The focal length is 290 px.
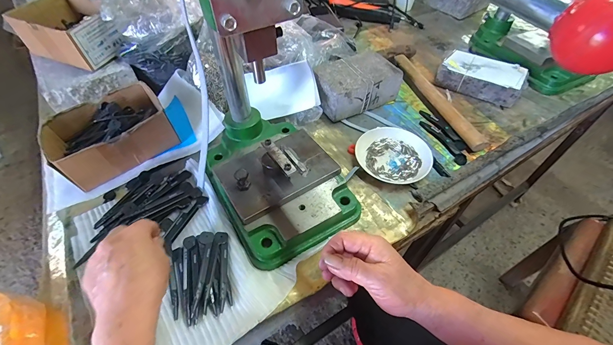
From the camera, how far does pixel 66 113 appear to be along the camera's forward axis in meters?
0.446

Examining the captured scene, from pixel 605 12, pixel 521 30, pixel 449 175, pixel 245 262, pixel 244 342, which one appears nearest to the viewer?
pixel 605 12

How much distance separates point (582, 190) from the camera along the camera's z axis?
3.376 ft

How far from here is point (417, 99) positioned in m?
0.564

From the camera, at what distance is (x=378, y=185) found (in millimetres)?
435

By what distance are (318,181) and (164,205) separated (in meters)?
0.213

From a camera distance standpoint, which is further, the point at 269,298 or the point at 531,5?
the point at 269,298

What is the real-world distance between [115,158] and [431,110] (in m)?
0.535

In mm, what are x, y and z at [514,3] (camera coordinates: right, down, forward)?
(109, -89, 152)

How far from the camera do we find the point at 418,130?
51.3cm

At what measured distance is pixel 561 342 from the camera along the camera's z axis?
27.2 centimetres

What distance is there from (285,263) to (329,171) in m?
0.133

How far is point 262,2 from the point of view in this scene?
8.78 inches

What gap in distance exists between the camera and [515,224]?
960 mm

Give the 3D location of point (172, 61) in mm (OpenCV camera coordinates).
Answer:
(-246, -203, 528)

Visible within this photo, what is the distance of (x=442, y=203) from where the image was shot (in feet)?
1.391

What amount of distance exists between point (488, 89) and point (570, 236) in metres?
0.311

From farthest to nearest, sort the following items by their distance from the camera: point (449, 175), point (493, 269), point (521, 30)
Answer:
point (493, 269) → point (521, 30) → point (449, 175)

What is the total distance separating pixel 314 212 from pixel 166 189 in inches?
8.63

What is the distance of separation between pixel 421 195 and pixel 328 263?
20.3 cm

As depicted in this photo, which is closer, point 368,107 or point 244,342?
point 244,342

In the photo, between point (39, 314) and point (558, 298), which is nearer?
point (39, 314)

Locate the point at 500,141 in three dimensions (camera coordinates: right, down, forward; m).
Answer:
(0.326, -0.052, 0.485)
